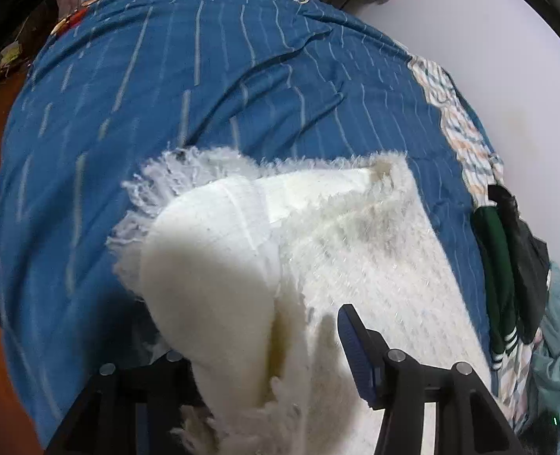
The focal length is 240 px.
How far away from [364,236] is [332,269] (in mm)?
38

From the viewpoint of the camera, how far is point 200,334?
0.232 ft

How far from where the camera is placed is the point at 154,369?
2.41 inches

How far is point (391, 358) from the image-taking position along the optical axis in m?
0.067

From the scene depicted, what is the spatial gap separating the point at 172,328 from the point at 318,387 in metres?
0.069

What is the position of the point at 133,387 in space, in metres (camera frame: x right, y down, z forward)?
(-0.045, 0.048, 0.051)

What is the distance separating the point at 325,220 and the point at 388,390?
98mm

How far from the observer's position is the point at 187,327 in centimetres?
7.0

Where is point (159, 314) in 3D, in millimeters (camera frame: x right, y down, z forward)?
(-40, 28, 69)

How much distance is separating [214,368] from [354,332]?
53mm

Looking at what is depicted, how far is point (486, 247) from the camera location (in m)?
0.442

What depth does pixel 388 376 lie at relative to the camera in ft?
0.202

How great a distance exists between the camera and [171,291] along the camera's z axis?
7.0cm

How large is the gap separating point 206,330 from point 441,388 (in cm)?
8.2

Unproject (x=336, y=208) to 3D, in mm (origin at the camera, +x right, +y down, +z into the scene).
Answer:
(34, -11, 142)

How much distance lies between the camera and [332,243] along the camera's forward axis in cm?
13.8

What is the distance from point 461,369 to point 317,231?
0.333 feet

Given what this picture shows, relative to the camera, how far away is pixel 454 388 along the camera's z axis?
0.156ft
